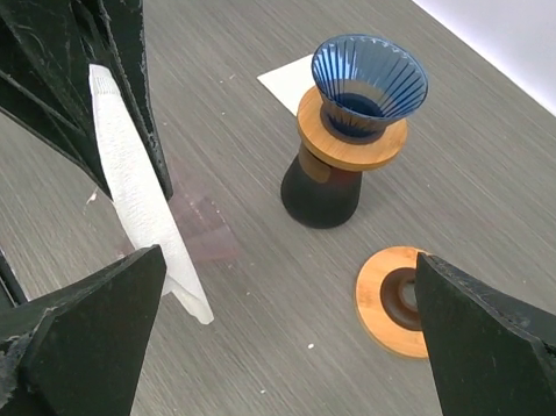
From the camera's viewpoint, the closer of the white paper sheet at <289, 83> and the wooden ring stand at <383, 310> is the wooden ring stand.
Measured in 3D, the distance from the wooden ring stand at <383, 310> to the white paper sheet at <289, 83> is 332 mm.
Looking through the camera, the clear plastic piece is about 473 mm away.
